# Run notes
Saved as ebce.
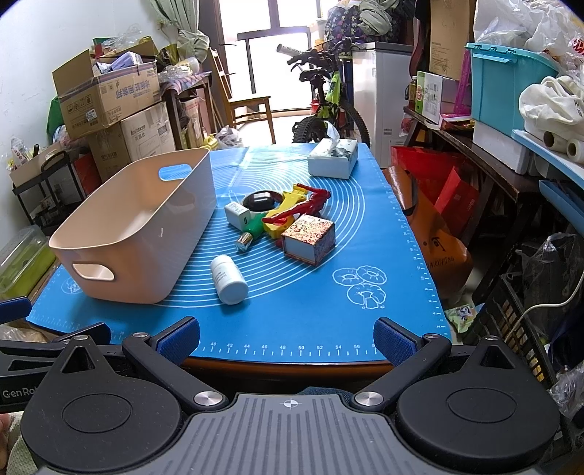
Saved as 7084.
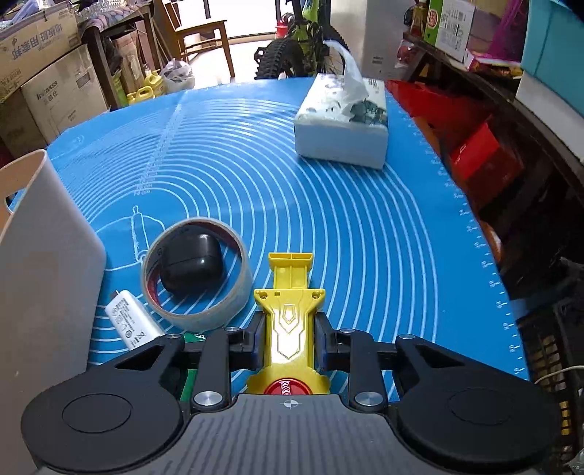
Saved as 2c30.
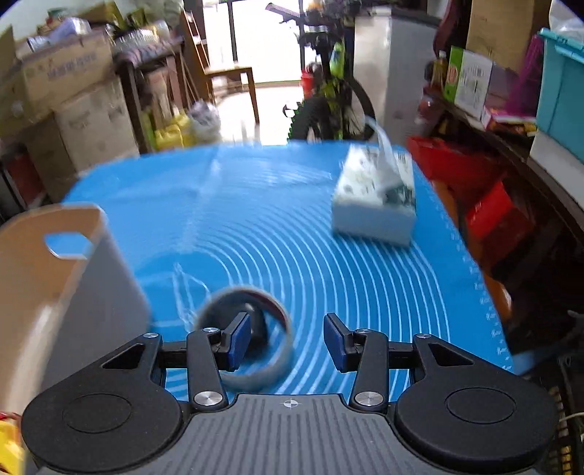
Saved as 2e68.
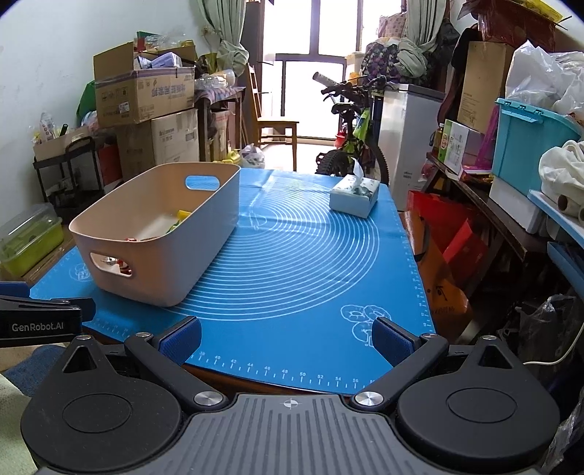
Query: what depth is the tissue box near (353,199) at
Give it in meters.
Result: Approximately 0.555m.
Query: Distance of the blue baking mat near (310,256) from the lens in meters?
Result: Approximately 0.449m.
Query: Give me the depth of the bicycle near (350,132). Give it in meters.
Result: Approximately 1.079m.
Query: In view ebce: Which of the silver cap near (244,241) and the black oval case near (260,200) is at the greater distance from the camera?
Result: The black oval case.
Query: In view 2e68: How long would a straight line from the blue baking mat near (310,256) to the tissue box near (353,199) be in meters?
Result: Approximately 0.187m.
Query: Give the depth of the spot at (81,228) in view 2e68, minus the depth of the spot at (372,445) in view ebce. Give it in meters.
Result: 0.272m.
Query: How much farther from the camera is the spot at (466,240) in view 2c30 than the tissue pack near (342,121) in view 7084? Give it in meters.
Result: 0.267m.
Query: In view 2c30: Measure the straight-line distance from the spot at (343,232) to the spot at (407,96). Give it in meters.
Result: Approximately 1.107m.
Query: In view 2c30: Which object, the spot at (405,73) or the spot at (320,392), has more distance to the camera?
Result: The spot at (405,73).
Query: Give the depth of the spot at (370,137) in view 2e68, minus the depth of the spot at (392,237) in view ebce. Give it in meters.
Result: 1.043m.
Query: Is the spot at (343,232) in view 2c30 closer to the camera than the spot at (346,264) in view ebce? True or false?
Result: True.
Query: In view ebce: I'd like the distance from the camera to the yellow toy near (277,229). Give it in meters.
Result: Approximately 0.391m.
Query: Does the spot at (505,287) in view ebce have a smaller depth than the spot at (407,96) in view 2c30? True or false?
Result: True.
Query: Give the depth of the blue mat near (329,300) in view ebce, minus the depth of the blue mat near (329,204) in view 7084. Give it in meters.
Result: 0.087m.
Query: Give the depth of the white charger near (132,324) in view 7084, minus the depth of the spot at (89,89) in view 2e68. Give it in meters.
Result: -0.778m.
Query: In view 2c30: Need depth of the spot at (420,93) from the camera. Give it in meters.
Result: Approximately 0.977m.
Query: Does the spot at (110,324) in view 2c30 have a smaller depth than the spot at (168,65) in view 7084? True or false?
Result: True.
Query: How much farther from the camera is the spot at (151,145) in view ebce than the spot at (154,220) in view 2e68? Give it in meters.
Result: 0.575m.
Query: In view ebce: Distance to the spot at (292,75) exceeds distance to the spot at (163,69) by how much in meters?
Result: Approximately 1.409m.
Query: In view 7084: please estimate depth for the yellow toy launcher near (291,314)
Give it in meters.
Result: Approximately 0.124m.
